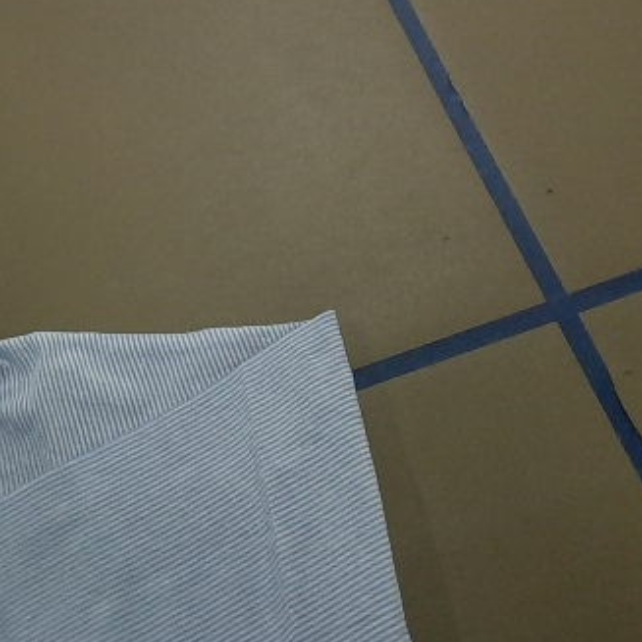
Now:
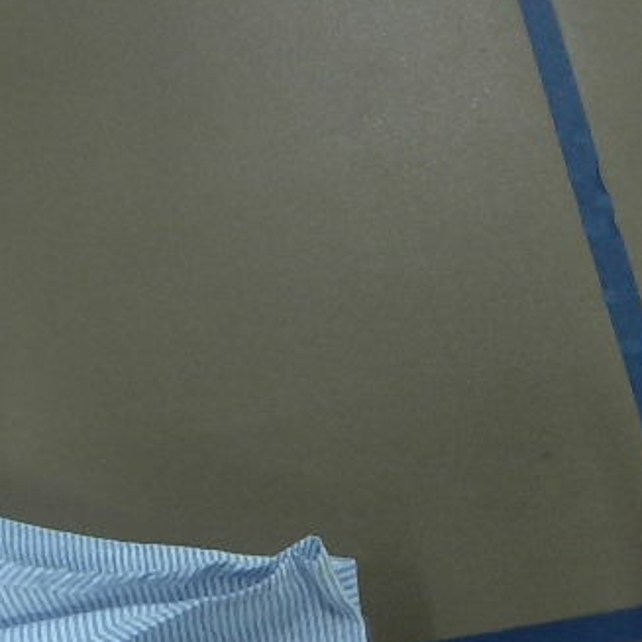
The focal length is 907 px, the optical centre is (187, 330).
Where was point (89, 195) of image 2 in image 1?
[136, 137]
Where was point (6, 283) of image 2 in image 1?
[87, 195]
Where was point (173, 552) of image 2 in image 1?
[217, 330]
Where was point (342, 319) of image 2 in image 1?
[308, 183]
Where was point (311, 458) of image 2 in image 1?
[299, 264]
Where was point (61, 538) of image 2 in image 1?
[141, 337]
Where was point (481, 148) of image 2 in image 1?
[380, 79]
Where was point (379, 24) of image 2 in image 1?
[309, 22]
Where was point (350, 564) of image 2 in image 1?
[332, 313]
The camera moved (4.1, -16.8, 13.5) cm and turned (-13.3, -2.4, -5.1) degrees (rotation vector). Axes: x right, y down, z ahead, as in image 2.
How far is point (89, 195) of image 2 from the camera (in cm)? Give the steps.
Same point in image 1: (136, 137)
Lens distortion: small
Corrected for the turn = (136, 137) rotated by (13.3, 2.4, 5.1) degrees = (200, -101)
Parallax in y = -101 - 195 = -296 px
Pixels from centre = -101 - 330 = -431 px
Depth = (focal length * move down - pixels from centre * move ahead) / parallax = (907 * (-16.8) - (-431) * 13.5) / (-296) = (-15237.6 - (-5818.5)) / (-296) = -9419.1 / (-296) = 31.8 cm
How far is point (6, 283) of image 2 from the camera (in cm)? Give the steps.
Same point in image 1: (87, 195)
Lens distortion: small
Corrected for the turn = (87, 195) rotated by (13.3, 2.4, 5.1) degrees = (143, -38)
Parallax in y = -38 - 283 = -321 px
Pixels from centre = -38 - 330 = -368 px
Depth = (focal length * move down - pixels from centre * move ahead) / parallax = (907 * (-16.8) - (-368) * 13.5) / (-321) = (-15237.6 - (-4968)) / (-321) = -10269.6 / (-321) = 32.0 cm
